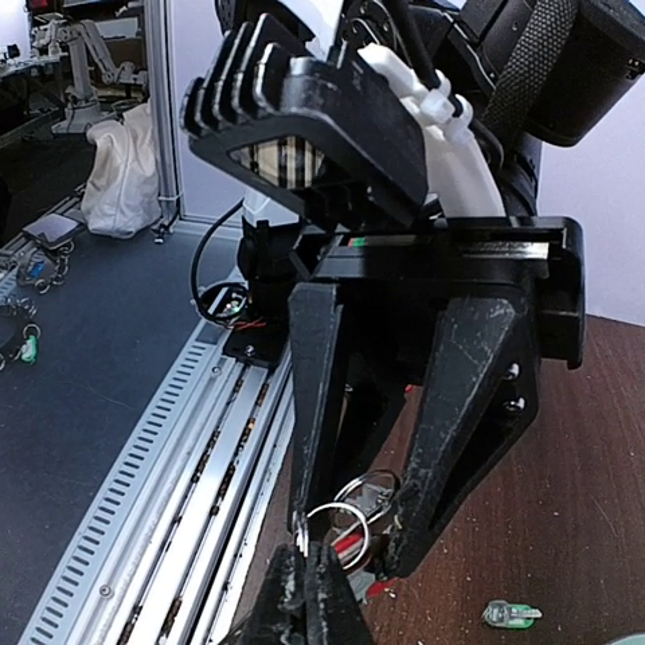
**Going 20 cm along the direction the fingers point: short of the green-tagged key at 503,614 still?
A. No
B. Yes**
A.

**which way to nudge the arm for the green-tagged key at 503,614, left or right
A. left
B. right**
B.

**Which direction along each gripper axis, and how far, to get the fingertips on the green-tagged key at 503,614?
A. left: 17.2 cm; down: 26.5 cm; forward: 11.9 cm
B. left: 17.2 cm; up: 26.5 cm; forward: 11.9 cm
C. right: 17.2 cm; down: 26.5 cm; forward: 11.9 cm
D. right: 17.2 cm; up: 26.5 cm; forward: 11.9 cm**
C.

